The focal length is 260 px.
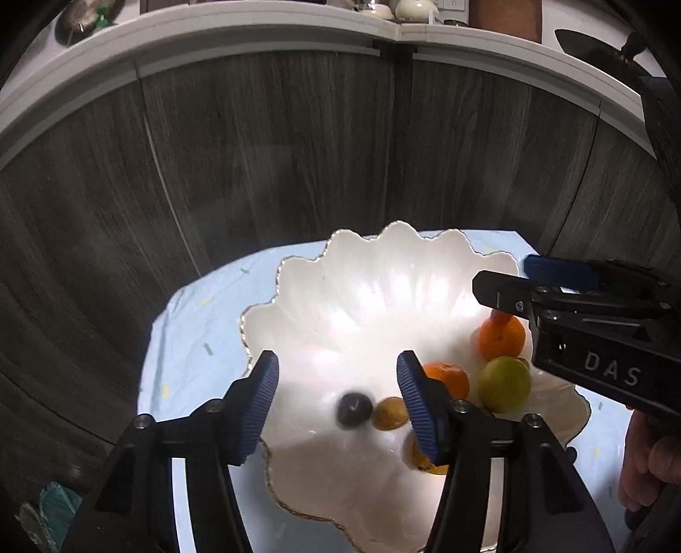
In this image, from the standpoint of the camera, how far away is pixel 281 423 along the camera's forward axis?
0.511ft

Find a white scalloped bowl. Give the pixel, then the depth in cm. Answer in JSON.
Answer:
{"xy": [341, 306], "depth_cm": 24.5}

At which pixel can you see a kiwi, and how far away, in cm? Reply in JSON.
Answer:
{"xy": [390, 413], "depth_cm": 17.0}

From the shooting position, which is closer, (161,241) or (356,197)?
(161,241)

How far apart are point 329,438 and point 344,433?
13mm

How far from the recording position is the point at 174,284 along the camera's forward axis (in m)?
0.323

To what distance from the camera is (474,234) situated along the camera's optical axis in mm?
364

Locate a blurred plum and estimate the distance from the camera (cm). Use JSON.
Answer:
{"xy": [354, 409], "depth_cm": 17.6}

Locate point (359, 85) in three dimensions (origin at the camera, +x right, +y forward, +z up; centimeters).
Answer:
(3.8, 34.9, 35.1)

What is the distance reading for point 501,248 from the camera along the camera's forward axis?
1.112ft

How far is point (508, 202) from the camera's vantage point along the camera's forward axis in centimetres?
37.6

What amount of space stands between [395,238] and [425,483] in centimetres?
22.4

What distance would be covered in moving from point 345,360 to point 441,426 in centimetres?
16.3

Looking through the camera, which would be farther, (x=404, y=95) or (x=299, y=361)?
(x=404, y=95)

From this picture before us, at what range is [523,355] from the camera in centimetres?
20.1

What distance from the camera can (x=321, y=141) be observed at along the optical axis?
374mm

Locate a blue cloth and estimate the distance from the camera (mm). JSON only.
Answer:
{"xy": [191, 323], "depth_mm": 251}

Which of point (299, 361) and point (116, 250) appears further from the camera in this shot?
point (116, 250)

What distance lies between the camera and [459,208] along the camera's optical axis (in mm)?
462

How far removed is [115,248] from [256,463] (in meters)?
0.284

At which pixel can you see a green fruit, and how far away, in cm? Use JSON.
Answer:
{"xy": [504, 383], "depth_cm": 16.0}

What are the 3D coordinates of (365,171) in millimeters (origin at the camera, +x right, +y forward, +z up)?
(57, 493, 240)
